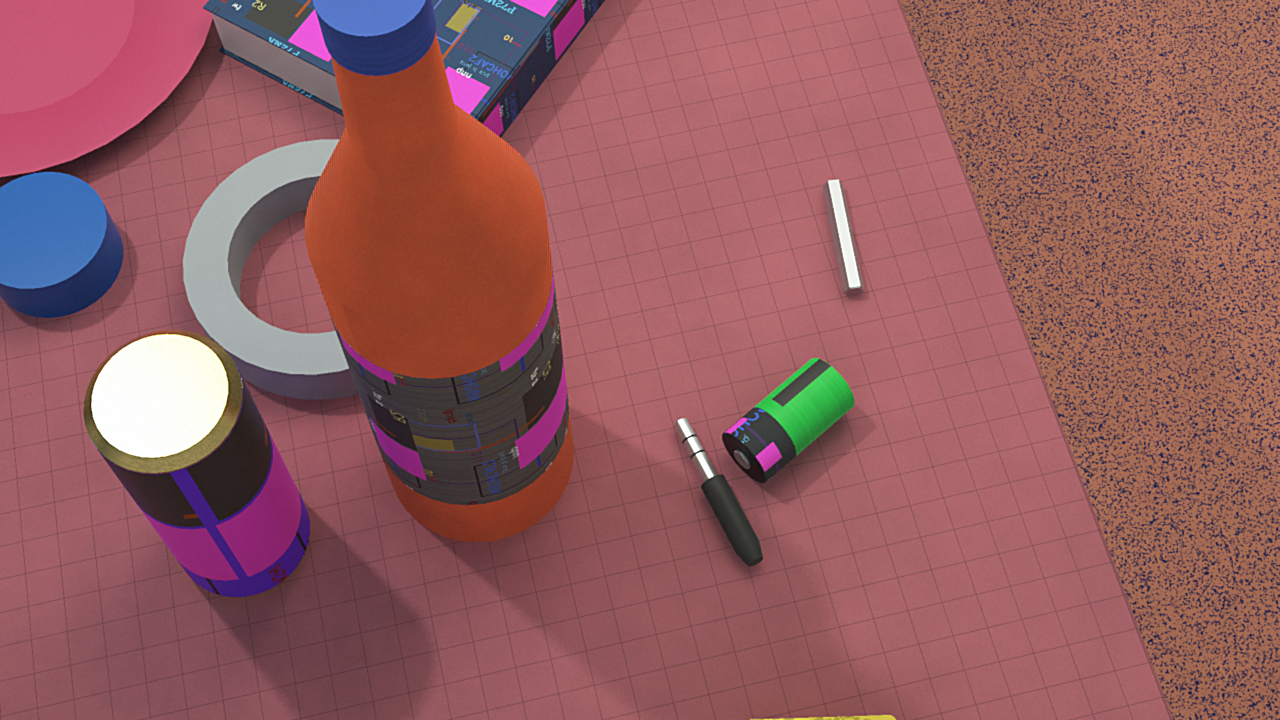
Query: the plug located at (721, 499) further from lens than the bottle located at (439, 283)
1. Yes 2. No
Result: 1
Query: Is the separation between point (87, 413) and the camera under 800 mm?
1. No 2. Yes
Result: 2
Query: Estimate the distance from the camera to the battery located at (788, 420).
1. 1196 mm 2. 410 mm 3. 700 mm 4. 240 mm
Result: 3
